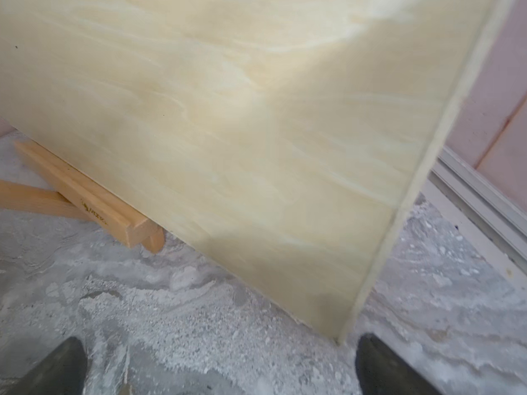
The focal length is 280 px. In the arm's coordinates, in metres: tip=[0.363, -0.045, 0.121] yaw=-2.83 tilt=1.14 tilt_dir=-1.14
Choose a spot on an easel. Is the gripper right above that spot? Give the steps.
Easel: at (81, 199)
Spot straight below the gripper: (266, 389)
Gap right in the picture ≈ -0.133 m
Gap up in the picture ≈ 0.118 m
Picture right, in the arm's axes = (cos(yaw), sin(yaw)) = (cos(-2.83), sin(-2.83)) = (-0.952, -0.307)
Picture up, in the arm's axes = (-sin(yaw), cos(yaw)) = (0.307, -0.952)
Move = gap right × picture right + gap up × picture up = -0.133 × (-0.952, -0.307) + 0.118 × (0.307, -0.952) = (0.163, -0.072) m
New position = tip + move = (0.363, -0.045) + (0.163, -0.072) = (0.526, -0.117) m
Length of the move = √(0.163² + (-0.072)²) = 0.178 m
Lined up (within 0.02 m)? 0.178 ≥ 0.02, so no
